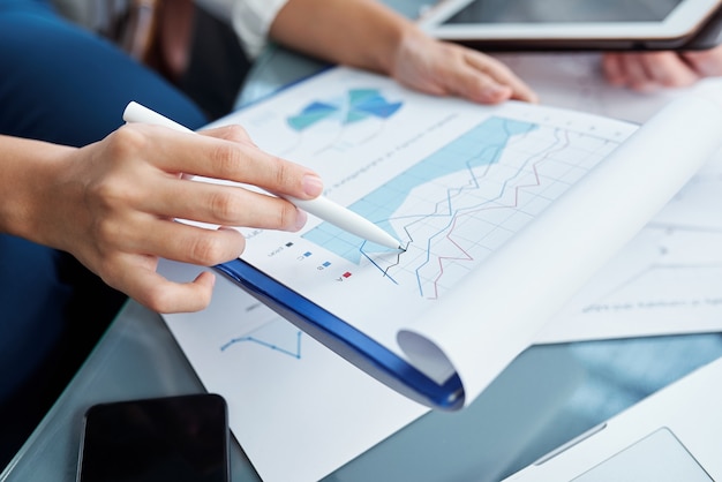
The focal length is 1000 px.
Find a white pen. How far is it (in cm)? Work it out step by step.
Location: (306, 205)
Edge pixels: (126, 106), (403, 249)
Apparent span = √((403 − 126)² + (249 − 106)²) = 312 px
Physical span ≈ 13.5 cm
Depth = focal length × physical span / apparent span = 1000 × 13.5 / 312 = 43.3 cm
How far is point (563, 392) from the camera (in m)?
0.46
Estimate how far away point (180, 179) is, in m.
0.42
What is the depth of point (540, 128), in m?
0.52
